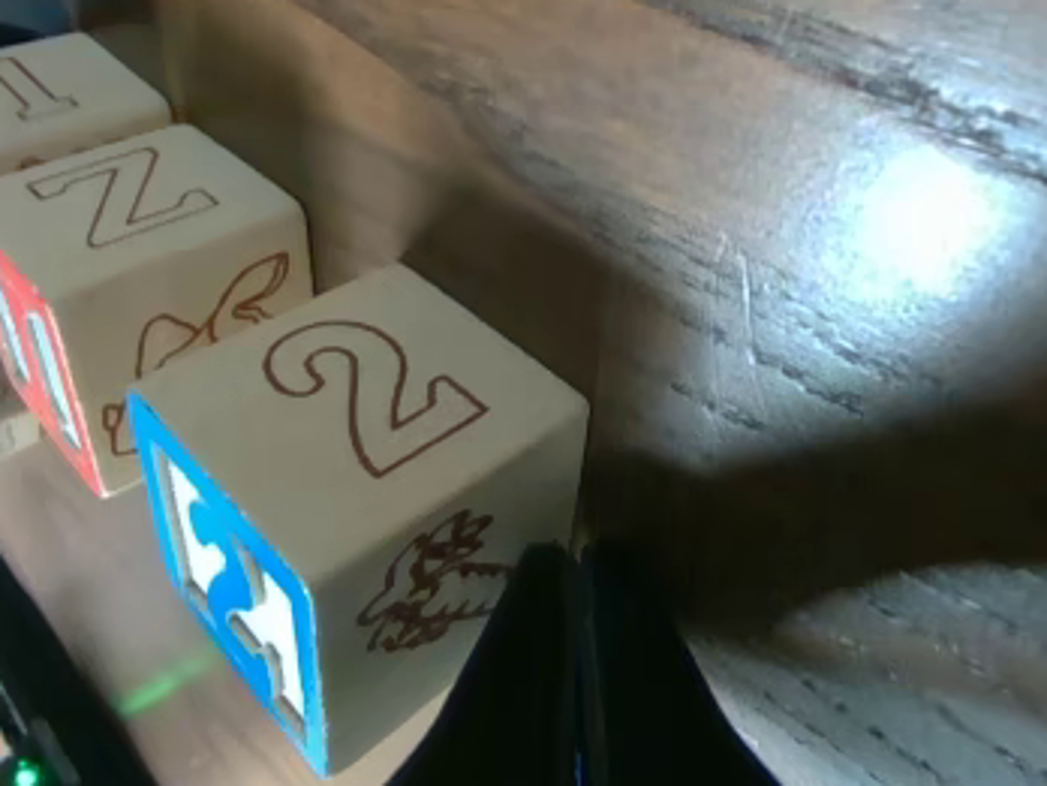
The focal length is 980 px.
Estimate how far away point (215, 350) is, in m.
0.090
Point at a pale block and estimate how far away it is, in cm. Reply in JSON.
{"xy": [365, 438], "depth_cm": 8.2}
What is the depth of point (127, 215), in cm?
10.9
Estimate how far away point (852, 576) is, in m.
0.072
